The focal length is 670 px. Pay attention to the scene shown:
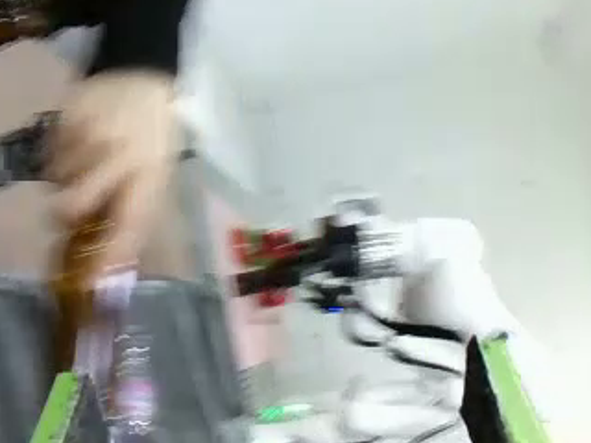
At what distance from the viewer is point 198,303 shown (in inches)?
43.84

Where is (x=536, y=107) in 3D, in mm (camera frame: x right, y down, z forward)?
(1413, -650, 3704)

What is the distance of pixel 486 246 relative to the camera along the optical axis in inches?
145.02

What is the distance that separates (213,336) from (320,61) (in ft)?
8.810

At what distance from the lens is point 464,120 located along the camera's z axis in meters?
3.782

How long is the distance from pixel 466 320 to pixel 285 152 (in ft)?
10.000

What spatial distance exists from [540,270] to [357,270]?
2.959 meters

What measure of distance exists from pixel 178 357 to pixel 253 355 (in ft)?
4.899

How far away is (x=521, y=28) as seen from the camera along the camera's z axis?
3559mm

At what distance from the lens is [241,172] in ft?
9.092

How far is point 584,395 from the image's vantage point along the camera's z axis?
348.0 centimetres

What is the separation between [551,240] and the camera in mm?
3615

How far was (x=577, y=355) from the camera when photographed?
11.527 ft

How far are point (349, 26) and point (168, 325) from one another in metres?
2.707

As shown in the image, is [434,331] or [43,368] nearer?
[43,368]

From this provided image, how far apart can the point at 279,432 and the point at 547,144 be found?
8.009ft

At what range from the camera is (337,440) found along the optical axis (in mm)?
2138

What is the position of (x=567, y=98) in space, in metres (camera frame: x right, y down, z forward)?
(1.608, -0.706, 3.675)

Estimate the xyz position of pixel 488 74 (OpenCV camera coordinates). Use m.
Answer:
(1.147, -0.856, 3.782)
